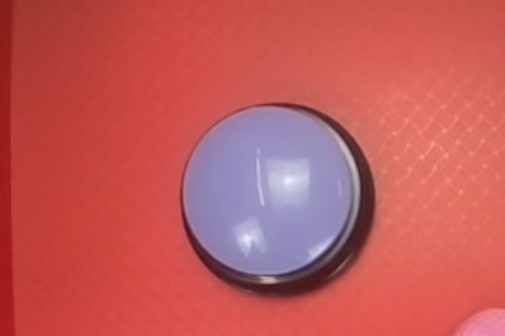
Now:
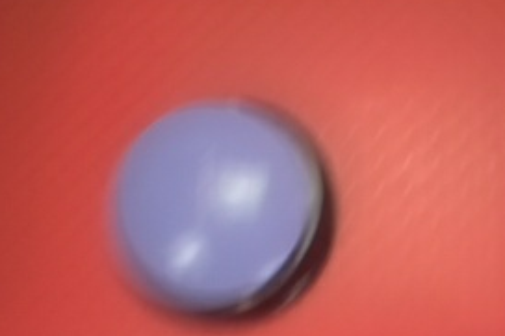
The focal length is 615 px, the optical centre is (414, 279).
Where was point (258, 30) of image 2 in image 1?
[291, 36]
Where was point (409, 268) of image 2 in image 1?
[440, 238]
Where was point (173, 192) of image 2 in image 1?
[235, 186]
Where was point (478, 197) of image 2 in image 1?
[496, 172]
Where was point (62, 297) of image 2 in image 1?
[140, 285]
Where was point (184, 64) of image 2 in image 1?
[228, 71]
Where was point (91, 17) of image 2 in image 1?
[142, 35]
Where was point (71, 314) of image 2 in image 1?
[149, 299]
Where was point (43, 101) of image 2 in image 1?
[107, 113]
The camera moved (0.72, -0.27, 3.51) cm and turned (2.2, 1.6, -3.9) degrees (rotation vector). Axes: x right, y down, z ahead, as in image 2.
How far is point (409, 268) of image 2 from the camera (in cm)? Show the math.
Match in image 1: (440, 238)
Lens distortion: small
Without the rotation = (440, 238) rotated by (-2.2, -1.6, 3.9) degrees = (425, 263)
Disparity in x = 425 - 409 = 16 px
Pixels from centre = 425 - 414 = 11 px
Depth = (focal length × move right - pixels from centre × move ahead) / disparity = (615 × 0.72 - 11 × 3.51) / 16 = (442.8 - 38.61) / 16 = 404.19 / 16 = 25.3 cm
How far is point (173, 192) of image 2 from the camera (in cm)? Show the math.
Match in image 1: (235, 186)
Lens distortion: small
Without the rotation = (235, 186) rotated by (-2.2, -1.6, 3.9) degrees = (223, 197)
Disparity in x = 223 - 173 = 50 px
Pixels from centre = 223 - 414 = -191 px
Depth = (focal length × move right - pixels from centre × move ahead) / disparity = (615 × 0.72 - (-191) × 3.51) / 50 = (442.8 - (-670.41)) / 50 = 1113.21 / 50 = 22.3 cm
